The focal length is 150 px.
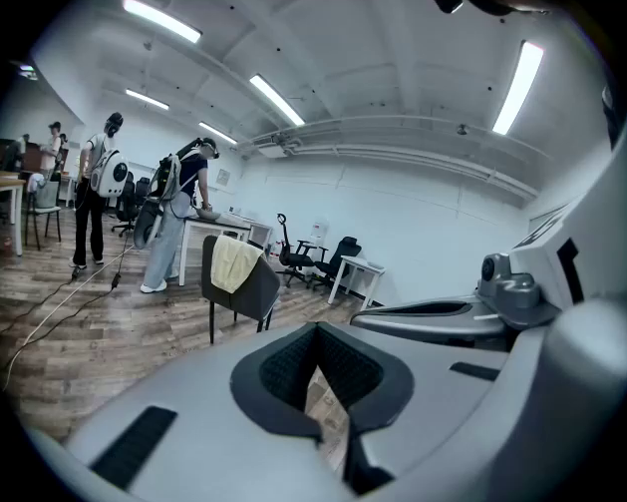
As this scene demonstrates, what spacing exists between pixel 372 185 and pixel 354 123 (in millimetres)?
1372

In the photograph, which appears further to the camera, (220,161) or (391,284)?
(220,161)

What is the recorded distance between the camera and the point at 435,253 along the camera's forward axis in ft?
6.902

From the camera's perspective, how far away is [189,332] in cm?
82.5

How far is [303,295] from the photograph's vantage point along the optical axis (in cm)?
212.7

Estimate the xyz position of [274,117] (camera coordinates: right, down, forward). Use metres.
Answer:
(-0.911, -3.115, 2.755)

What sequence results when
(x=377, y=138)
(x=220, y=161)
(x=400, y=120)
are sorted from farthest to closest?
(x=220, y=161) → (x=377, y=138) → (x=400, y=120)

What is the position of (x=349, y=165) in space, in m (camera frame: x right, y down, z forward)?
(0.799, -1.919, 3.039)

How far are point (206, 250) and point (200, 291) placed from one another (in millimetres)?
1106

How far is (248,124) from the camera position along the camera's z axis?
3.334m

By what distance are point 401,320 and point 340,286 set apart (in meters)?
2.890

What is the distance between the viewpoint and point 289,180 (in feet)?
12.659

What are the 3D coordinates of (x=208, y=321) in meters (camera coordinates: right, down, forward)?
(-0.857, 0.582, 1.023)

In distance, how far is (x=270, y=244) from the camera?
12.795 feet

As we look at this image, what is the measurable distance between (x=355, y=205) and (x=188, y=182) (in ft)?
8.865

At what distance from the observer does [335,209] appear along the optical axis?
3.096m

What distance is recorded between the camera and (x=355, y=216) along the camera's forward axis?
112.98 inches

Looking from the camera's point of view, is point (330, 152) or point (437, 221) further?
point (330, 152)

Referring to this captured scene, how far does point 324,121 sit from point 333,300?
10.152 ft

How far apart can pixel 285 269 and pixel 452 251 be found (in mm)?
2977

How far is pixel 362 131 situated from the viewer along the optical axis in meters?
2.617

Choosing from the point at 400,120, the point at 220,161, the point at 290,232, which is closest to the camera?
the point at 400,120
